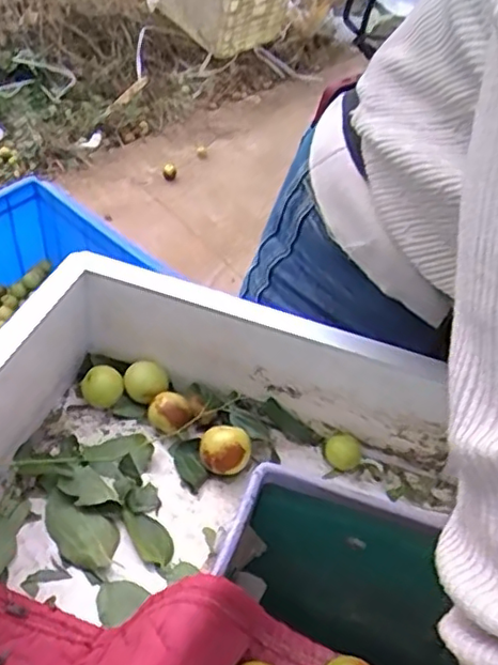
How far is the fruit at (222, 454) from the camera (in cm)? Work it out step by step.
Opposite edges: (199, 450), (251, 450)
Actual size ≈ 4.1 cm
Size in the image = 251 − 199 = 52 px
Focal length ≈ 660 px
Depth = focal length × actual size ÷ size in the image = 660 × 4.1 ÷ 52 = 52.0 cm
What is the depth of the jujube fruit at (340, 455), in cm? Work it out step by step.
Opposite edges: (341, 432), (342, 472)
Actual size ≈ 3.2 cm
Size in the image = √((342 − 341)² + (472 − 432)²) = 40 px
Depth = focal length × actual size ÷ size in the image = 660 × 3.2 ÷ 40 = 52.8 cm
